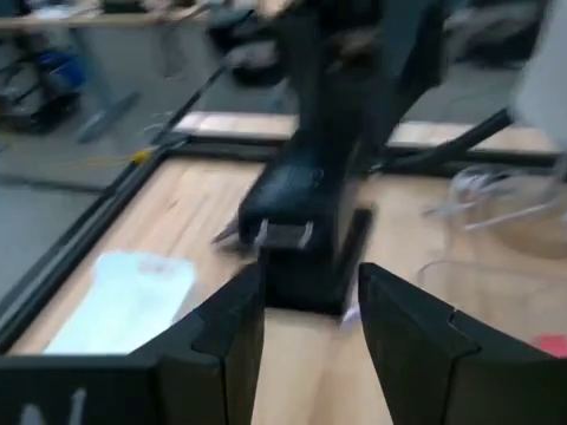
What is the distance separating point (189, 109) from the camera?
3035 millimetres

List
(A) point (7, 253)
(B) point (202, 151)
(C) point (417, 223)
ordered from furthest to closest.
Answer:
(A) point (7, 253), (B) point (202, 151), (C) point (417, 223)

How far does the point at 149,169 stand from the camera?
74.3 cm

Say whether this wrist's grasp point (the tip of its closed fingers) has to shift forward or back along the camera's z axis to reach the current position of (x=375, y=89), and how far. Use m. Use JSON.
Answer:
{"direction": "forward", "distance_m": 0.076}

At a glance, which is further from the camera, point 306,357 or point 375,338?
point 306,357

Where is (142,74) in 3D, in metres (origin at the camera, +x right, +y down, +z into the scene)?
(-1.341, -1.305, 3.611)

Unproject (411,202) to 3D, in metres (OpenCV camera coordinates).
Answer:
(0.206, -0.016, 0.618)

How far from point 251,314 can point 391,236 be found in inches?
20.27

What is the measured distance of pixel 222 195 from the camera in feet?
2.228

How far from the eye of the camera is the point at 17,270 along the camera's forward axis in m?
1.854

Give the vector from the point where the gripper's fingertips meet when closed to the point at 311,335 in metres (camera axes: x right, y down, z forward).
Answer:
(0.024, 0.128, 0.348)

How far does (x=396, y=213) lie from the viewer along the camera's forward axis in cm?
60.5

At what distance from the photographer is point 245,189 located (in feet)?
2.253

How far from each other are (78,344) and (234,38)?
0.401m

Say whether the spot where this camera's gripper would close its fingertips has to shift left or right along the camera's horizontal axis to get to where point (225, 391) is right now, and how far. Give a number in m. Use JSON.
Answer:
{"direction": "left", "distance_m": 0.018}

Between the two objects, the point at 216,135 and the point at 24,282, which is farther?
the point at 24,282

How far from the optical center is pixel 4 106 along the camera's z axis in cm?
279.4

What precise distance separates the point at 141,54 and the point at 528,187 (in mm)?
4257

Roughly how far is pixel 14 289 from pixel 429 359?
2155mm

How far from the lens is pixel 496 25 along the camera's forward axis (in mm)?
198

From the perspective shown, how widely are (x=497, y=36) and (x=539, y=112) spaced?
0.288 meters

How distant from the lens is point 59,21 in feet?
6.927

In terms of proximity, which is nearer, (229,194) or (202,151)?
(229,194)

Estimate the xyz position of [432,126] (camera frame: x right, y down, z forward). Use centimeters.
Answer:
(30.0, -17.2, 77.0)

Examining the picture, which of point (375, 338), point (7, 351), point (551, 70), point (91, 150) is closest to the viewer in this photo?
point (375, 338)

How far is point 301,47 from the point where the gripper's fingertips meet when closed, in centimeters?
14.4

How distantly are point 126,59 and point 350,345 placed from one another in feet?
13.902
